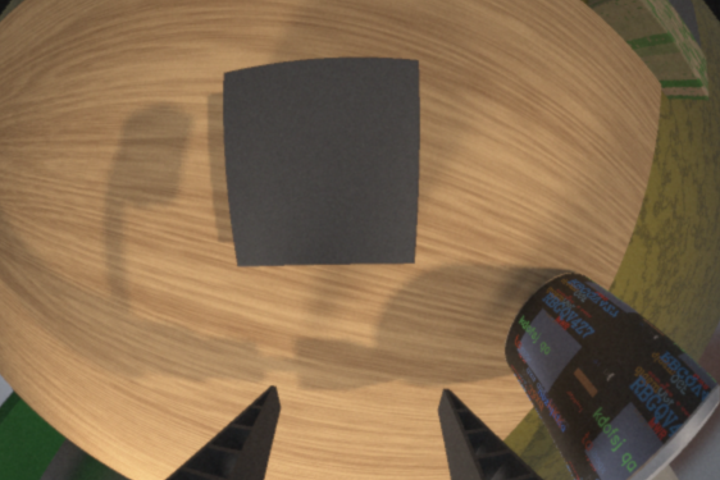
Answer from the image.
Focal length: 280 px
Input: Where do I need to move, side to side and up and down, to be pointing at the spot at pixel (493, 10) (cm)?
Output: Right 6.1 centimetres / up 18.9 centimetres
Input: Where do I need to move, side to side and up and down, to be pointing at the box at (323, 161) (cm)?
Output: Left 1.1 centimetres / up 10.5 centimetres
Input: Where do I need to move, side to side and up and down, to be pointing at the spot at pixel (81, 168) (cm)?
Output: Left 16.2 centimetres / up 12.7 centimetres
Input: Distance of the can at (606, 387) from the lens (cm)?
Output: About 6.5 centimetres
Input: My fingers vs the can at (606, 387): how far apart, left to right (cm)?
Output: Right 9.0 centimetres
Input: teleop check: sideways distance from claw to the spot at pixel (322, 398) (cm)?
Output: Left 2.3 centimetres
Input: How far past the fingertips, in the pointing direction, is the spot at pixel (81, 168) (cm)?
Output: About 1.2 centimetres
